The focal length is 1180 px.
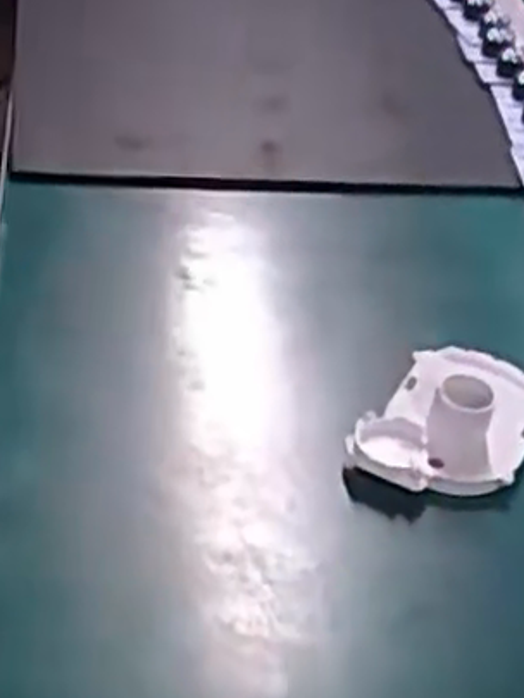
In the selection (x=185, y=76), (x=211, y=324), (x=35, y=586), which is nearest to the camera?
(x=35, y=586)

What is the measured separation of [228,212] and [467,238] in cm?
13.4

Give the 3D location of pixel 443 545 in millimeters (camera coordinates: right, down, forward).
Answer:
(78, 85, 507)

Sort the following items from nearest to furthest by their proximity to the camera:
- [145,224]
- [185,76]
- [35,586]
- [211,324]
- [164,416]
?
1. [35,586]
2. [164,416]
3. [211,324]
4. [145,224]
5. [185,76]

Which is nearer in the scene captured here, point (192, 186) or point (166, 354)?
point (166, 354)

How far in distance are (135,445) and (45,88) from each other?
0.89 meters

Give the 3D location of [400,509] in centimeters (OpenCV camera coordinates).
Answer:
(6.0, 7.0, 51.5)

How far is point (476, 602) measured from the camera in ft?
1.61

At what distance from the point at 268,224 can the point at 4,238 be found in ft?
0.49

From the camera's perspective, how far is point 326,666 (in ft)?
1.48

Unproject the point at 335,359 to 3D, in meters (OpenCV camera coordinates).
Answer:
(0.036, 0.006, 0.589)

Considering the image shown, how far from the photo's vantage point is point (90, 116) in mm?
1327

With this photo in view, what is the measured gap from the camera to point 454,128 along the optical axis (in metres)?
0.83

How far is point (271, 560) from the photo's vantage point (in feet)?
1.59

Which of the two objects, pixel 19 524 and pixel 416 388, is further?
pixel 416 388

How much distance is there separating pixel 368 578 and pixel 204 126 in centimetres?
87.0

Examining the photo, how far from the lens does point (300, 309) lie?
62.1 centimetres

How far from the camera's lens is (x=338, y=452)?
0.53 metres

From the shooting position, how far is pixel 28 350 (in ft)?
1.86

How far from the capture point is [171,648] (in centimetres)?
44.4

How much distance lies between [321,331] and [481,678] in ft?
0.67

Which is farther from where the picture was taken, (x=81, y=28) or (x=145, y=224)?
(x=81, y=28)

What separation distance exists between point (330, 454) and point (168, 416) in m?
0.08
